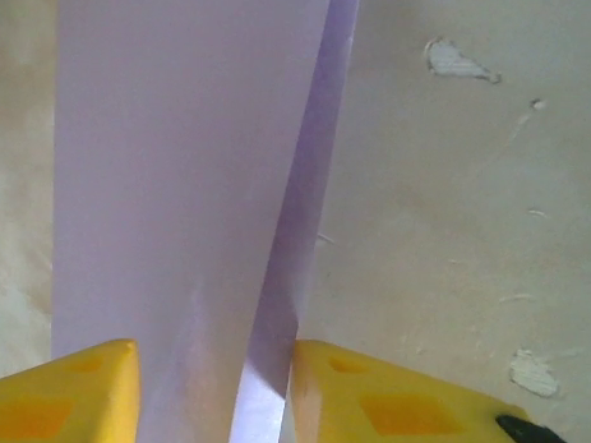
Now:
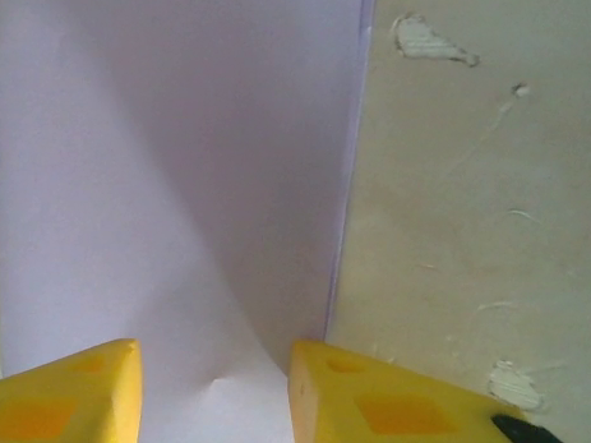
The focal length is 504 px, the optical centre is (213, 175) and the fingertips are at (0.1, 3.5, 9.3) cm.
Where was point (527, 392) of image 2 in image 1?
[545, 379]
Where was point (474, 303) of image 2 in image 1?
[496, 295]
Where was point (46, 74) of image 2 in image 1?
[109, 88]
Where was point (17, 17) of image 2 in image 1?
[85, 37]
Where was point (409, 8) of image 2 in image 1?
[439, 33]
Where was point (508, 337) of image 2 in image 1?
[527, 327]
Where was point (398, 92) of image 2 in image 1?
[429, 105]
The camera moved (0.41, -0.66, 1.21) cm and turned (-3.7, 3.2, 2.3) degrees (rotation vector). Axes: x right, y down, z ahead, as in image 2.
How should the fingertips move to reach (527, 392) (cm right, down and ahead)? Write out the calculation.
In image 1: (545, 379)
Lens distortion: small
Without the rotation = (545, 379) rotated by (3.7, -3.2, -2.3) degrees = (506, 324)
Parallax in y = 324 - 392 = -68 px
Pixels from centre = 324 - 175 = 149 px
Depth = (focal length * move down - pixels from centre * move ahead) / parallax = (504 * (-0.66) - 149 * 1.21) / (-68) = (-332.64 - 180.29) / (-68) = -512.93 / (-68) = 7.5 cm
Right of the camera = (x - centre x) * depth / focal length = (527 - 213) * 7.5 / 504 = 4.7 cm
Down from the camera = (y - centre y) * depth / focal length = (392 - 175) * 7.5 / 504 = 3.2 cm
From the fingertips = (right, down, depth) - fingertips = (4.7, 3.2, 7.5) - (0.1, 3.5, 9.3) = (4.6, -0.3, -1.8) cm
Would the fingertips close on that exact spot? maybe
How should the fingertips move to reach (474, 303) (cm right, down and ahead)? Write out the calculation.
In image 1: (496, 295)
Lens distortion: small
Without the rotation = (496, 295) rotated by (3.7, -3.2, -2.3) degrees = (461, 248)
Parallax in y = 248 - 303 = -55 px
Pixels from centre = 248 - 175 = 73 px
Depth = (focal length * move down - pixels from centre * move ahead) / parallax = (504 * (-0.66) - 73 * 1.21) / (-55) = (-332.64 - 88.33) / (-55) = -420.97 / (-55) = 7.7 cm
Right of the camera = (x - centre x) * depth / focal length = (474 - 213) * 7.7 / 504 = 4.0 cm
Down from the camera = (y - centre y) * depth / focal length = (303 - 175) * 7.7 / 504 = 2.0 cm
From the fingertips = (right, down, depth) - fingertips = (4.0, 2.0, 7.7) - (0.1, 3.5, 9.3) = (3.9, -1.5, -1.6) cm
Would the fingertips close on that exact spot? no
